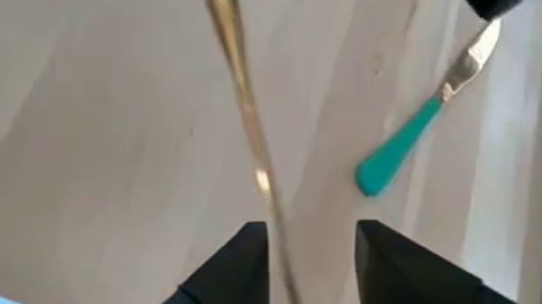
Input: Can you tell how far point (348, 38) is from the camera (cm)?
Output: 33.0 centimetres
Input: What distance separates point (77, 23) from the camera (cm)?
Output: 23.3 centimetres
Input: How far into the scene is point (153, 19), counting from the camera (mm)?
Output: 255 millimetres
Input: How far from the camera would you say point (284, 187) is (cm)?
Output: 27.9 centimetres
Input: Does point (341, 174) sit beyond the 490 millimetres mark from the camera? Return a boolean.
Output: false
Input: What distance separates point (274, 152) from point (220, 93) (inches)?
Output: 1.7 inches
